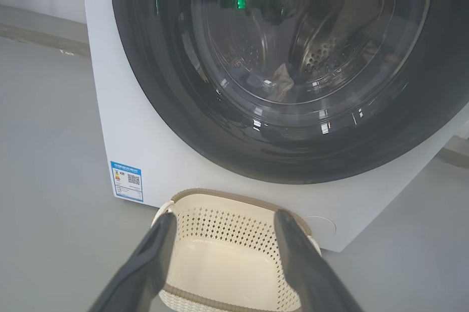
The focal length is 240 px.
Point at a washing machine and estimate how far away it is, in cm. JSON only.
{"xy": [215, 109], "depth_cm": 36.6}
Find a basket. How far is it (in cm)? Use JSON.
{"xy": [228, 289], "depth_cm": 49.1}
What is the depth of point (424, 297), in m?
0.572
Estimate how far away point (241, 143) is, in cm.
38.3
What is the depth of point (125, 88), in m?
0.380
